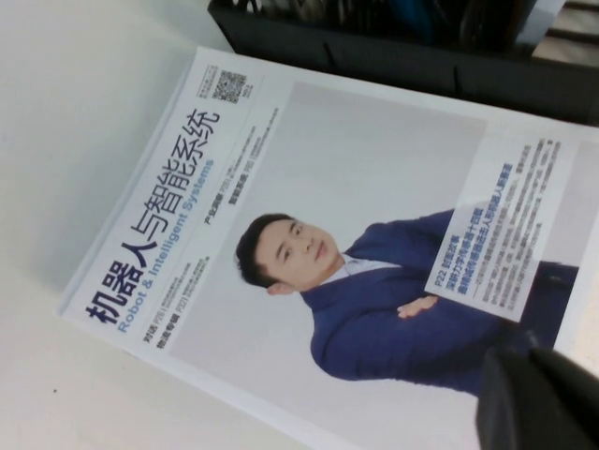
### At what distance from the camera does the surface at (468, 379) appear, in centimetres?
28.9 centimetres

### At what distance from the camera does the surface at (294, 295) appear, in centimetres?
33.3 centimetres

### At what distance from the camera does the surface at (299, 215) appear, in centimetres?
35.0 centimetres

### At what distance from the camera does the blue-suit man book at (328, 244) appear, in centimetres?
33.8 centimetres

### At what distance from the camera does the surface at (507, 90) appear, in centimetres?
31.5 centimetres

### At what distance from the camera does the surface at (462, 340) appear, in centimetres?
29.6 centimetres

